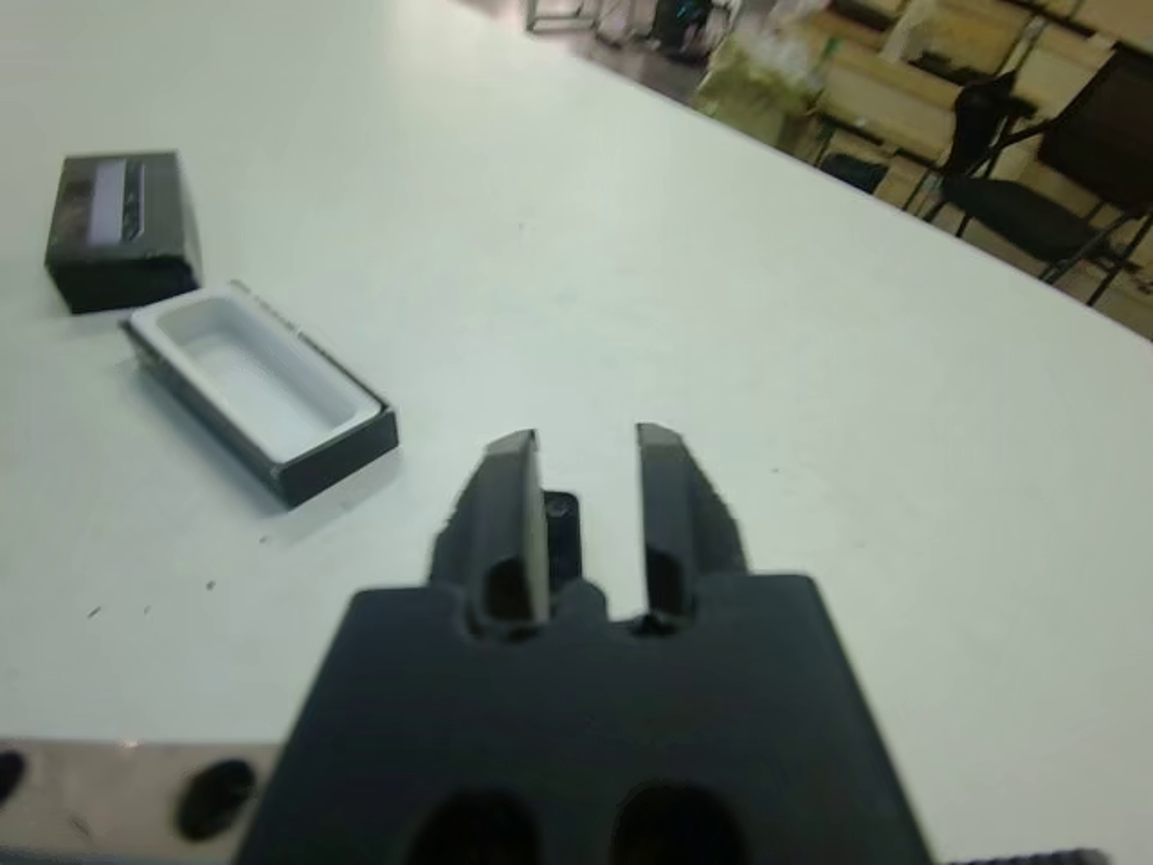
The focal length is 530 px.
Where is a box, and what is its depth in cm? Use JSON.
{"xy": [213, 332], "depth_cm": 23.2}
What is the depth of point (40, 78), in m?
0.376
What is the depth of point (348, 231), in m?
0.316
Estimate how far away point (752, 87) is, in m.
2.189
